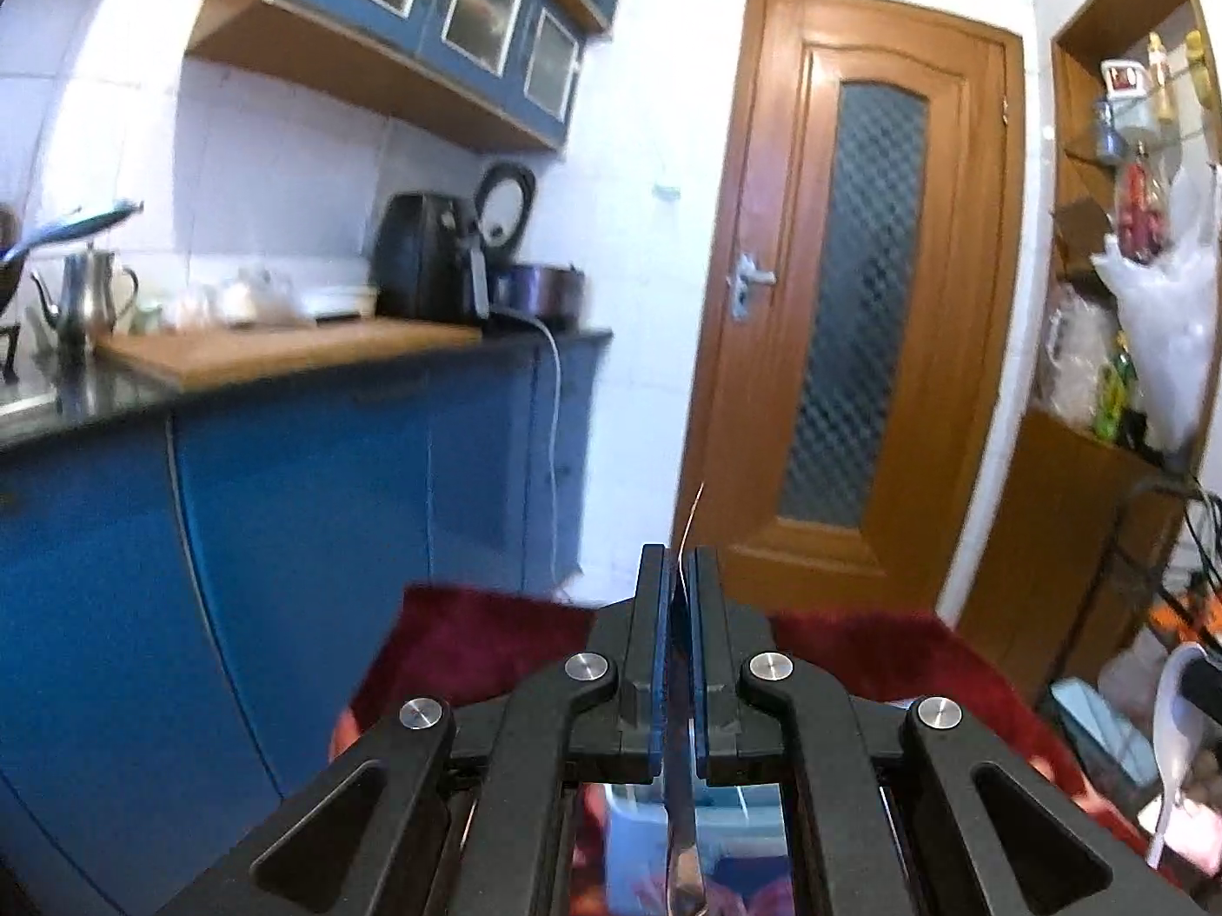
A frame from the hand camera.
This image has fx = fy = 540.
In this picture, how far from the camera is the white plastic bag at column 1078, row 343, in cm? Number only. 101.8
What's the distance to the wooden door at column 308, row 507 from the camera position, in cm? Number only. 56.3
